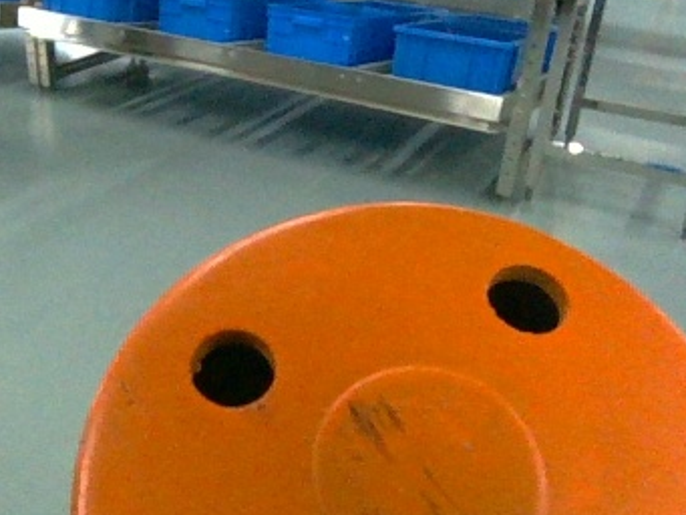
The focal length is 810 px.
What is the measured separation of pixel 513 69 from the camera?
8.197 ft

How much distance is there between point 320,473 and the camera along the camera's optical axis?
7.5 cm

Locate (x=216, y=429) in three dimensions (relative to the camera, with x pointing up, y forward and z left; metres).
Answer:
(-0.017, 0.077, 0.012)

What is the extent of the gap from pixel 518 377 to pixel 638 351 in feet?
0.04

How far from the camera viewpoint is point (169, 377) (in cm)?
7.9

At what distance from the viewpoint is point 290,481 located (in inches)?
2.94

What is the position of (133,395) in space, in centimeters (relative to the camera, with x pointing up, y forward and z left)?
(-1.4, 7.8, 2.1)

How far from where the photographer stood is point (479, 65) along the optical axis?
94.88 inches

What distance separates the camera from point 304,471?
0.247 feet

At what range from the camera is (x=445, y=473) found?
7.5cm

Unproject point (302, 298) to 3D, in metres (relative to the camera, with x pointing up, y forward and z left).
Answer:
(-0.004, 0.085, 0.004)

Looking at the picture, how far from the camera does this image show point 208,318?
8.3cm

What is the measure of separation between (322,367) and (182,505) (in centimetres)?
2.0

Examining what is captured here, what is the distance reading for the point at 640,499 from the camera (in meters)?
0.08

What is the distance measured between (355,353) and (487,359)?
0.52 inches
